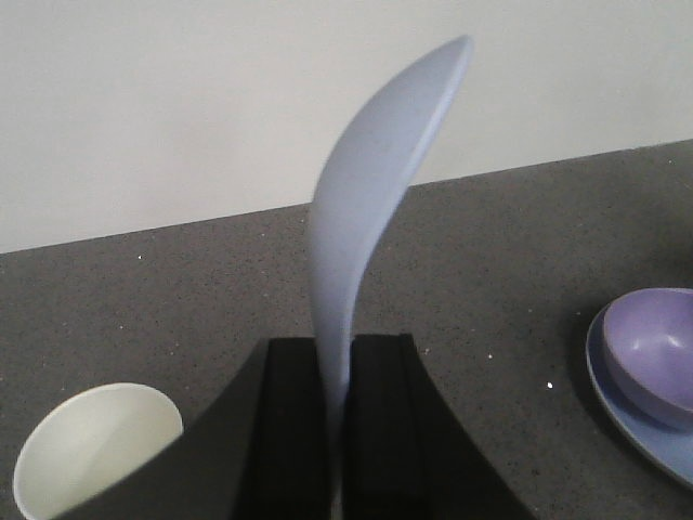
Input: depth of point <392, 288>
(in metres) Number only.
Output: 0.575
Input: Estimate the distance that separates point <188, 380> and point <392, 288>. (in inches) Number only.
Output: 8.9
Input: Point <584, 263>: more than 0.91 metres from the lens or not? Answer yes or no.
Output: No
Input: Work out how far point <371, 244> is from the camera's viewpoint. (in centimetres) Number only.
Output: 9.7
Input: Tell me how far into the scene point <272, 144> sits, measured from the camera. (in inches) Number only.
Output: 25.1
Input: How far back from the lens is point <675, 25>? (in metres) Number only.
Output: 0.683
